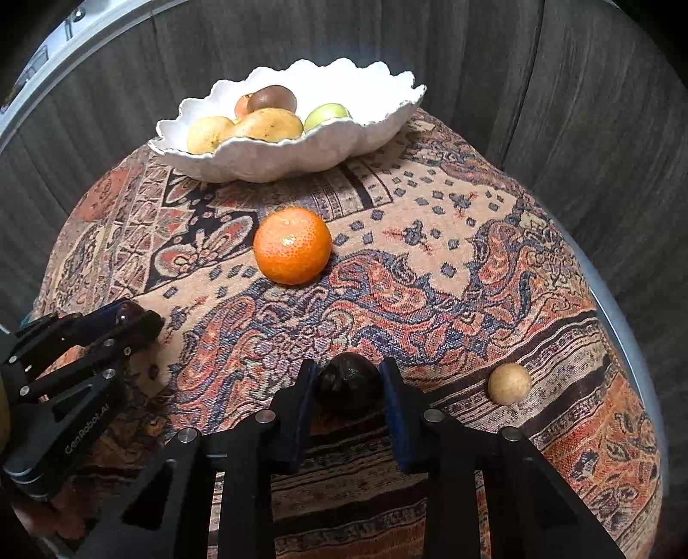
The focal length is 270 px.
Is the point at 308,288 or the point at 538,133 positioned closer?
the point at 308,288

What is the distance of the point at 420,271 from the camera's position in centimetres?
16.0

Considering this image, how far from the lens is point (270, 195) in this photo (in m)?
0.205

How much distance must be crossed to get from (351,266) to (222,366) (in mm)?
97

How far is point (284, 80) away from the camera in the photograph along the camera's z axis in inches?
10.88

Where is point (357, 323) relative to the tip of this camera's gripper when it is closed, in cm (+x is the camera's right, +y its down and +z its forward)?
(0.4, -2.1, 1.5)

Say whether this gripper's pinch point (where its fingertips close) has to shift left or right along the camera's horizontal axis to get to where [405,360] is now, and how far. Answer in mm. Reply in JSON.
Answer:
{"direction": "right", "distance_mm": 28}

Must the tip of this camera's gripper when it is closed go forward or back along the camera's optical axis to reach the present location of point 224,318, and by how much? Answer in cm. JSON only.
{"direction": "forward", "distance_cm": 1.9}

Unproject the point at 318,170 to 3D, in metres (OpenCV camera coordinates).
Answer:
(-0.023, -0.098, 0.191)

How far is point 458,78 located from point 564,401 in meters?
0.419

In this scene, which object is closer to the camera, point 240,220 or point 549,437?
point 549,437

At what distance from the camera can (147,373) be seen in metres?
0.129

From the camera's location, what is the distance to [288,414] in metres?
0.078

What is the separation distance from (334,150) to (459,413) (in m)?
0.177

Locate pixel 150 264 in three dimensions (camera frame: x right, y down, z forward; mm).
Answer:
(-161, -26, 173)

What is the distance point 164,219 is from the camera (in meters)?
0.200

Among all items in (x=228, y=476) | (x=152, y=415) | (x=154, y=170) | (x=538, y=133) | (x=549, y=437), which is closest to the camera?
(x=228, y=476)

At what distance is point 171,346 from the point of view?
0.455ft

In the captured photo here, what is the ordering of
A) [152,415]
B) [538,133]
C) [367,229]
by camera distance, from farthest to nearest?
[538,133] > [367,229] > [152,415]

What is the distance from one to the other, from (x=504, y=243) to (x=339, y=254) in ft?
0.392

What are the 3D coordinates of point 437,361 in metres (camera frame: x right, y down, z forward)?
(0.046, 0.034, 0.130)

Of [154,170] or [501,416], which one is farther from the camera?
[154,170]

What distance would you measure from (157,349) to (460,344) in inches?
7.26

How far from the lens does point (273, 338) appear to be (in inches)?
5.54

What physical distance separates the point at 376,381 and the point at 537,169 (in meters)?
0.329

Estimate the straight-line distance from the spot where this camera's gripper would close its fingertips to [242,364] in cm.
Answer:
5.8

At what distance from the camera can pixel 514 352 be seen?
128 mm
